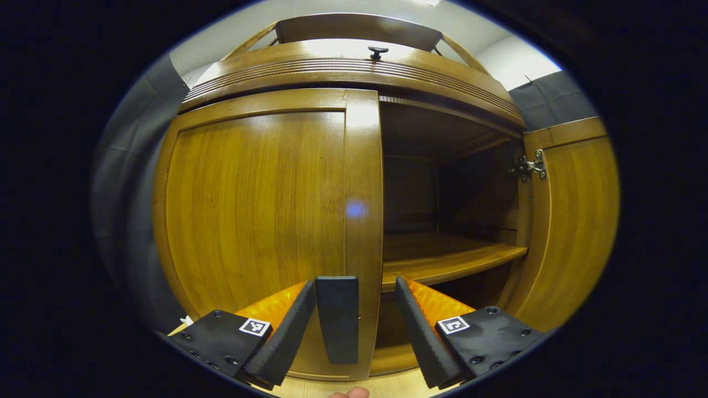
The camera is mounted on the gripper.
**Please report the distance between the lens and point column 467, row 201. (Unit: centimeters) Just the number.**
38.1

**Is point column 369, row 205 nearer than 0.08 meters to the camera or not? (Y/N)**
N

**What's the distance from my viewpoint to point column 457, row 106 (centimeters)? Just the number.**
17.3

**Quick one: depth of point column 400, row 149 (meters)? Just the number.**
0.391

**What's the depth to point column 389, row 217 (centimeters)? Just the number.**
51.8

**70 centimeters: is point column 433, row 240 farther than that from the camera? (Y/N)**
N

